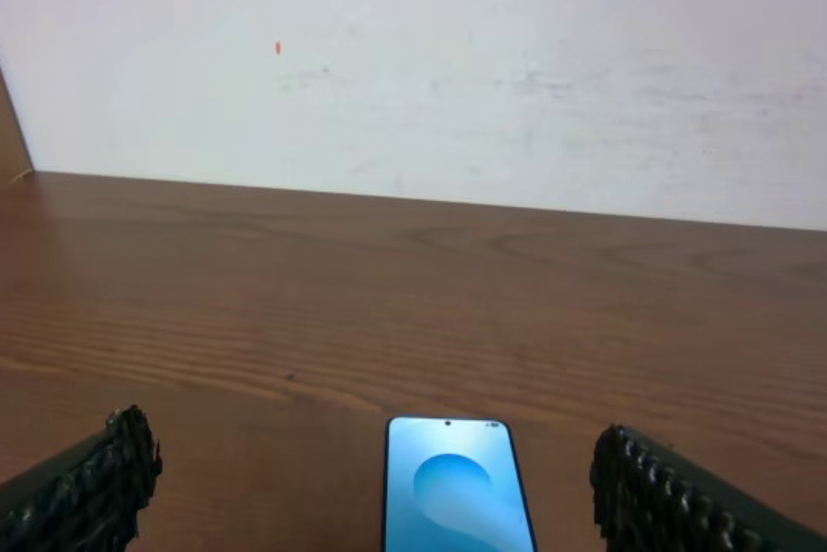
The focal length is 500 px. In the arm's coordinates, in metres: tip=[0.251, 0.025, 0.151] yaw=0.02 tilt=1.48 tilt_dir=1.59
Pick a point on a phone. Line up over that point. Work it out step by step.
Phone: at (454, 488)
Going straight down, the gripper lands: below the image
Gap right in the image ≈ 0.047 m
Gap up in the image ≈ 0.104 m
Image right, in the arm's axes = (cos(yaw), sin(yaw)) = (cos(0.02), sin(0.02)) = (1.000, 0.020)
Image up, in the arm's axes = (-sin(yaw), cos(yaw)) = (-0.020, 1.000)
Move = gap right * image right + gap up * image up = 0.047 * (1.000, 0.020) + 0.104 * (-0.020, 1.000) = (0.045, 0.105) m
New position = tip + move = (0.251, 0.025) + (0.045, 0.105) = (0.296, 0.130) m
Distance to move = sqrt(0.045^2 + 0.105^2) = 0.114 m
Already lined up (within 0.02 m)? 0.114 >= 0.02, so no
